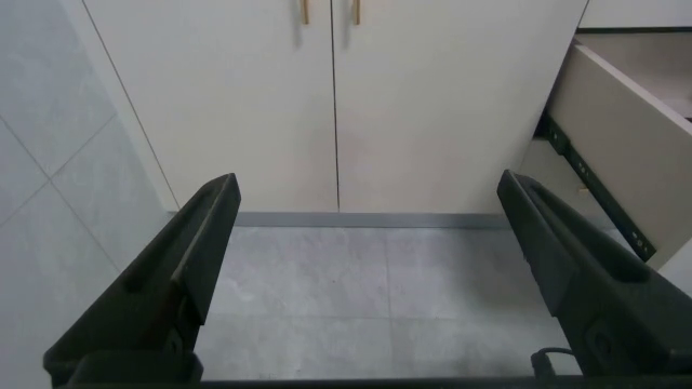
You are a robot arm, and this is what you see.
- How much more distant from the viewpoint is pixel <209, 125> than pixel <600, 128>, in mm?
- The extra depth of pixel <209, 125> over pixel <600, 128> is 163 mm.
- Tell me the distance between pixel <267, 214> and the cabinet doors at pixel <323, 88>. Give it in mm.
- A string stretched from pixel <267, 214> to the cabinet doors at pixel <323, 88> would measure 455 mm.
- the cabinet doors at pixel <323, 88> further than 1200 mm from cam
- no
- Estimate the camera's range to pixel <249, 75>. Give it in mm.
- The estimated depth of pixel <249, 75> from the camera is 656 mm.
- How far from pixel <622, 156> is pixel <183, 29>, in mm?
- The distance from pixel <183, 29> to pixel <622, 156> is 744 mm.
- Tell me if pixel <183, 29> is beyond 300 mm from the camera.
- yes
